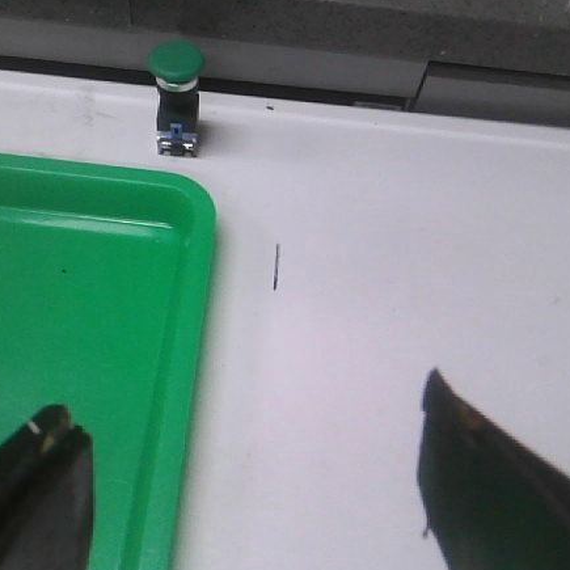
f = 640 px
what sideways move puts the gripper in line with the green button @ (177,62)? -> Left: 46 millimetres
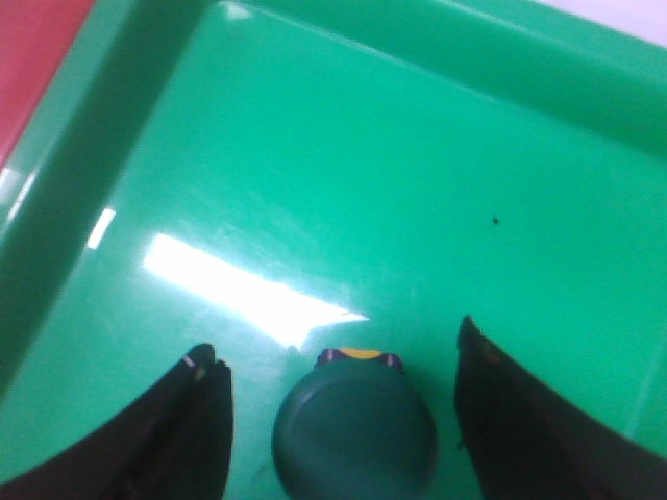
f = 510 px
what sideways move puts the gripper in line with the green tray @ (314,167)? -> Left: 10 millimetres
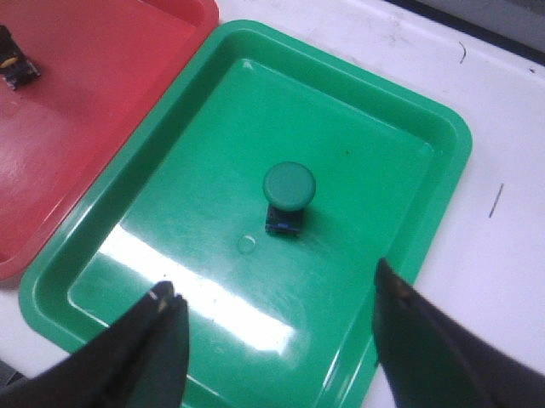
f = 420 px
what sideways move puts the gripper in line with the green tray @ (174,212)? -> Left: 87 millimetres
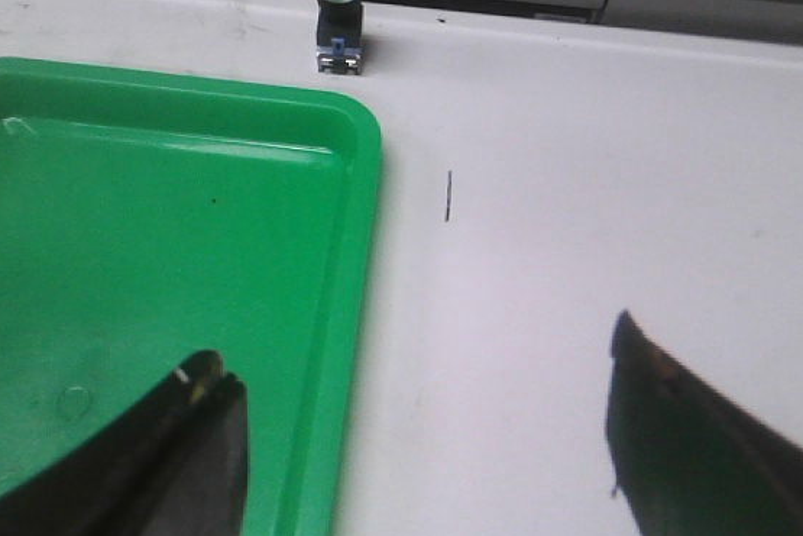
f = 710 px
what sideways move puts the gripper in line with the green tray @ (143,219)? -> Left: 155 millimetres
